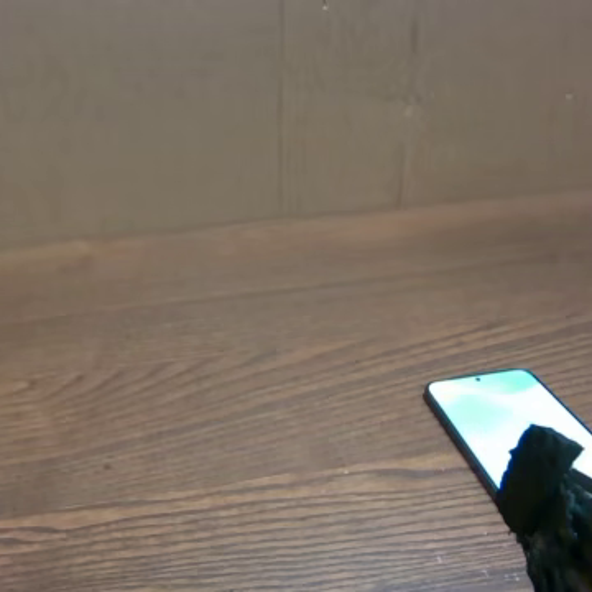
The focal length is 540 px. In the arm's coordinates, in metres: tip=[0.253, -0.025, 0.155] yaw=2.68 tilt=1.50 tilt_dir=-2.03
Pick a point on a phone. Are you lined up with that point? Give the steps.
Phone: at (489, 405)
Where the gripper would land, going straight down: below the image
Gap right in the image ≈ 0.163 m
Gap up in the image ≈ 0.192 m
Image right, in the arm's axes = (cos(yaw), sin(yaw)) = (cos(2.68), sin(2.68)) = (-0.895, 0.445)
Image up, in the arm's axes = (-sin(yaw), cos(yaw)) = (-0.445, -0.895)
Move = gap right × image right + gap up × image up = 0.163 × (-0.895, 0.445) + 0.192 × (-0.445, -0.895) = (-0.231, -0.099) m
Goal = tip + move = (0.253, -0.025) + (-0.231, -0.099) = (0.022, -0.124) m
Distance to move = √((-0.231)² + (-0.099)²) = 0.251 m
Lined up (within 0.02 m)? 0.251 ≥ 0.02, so no
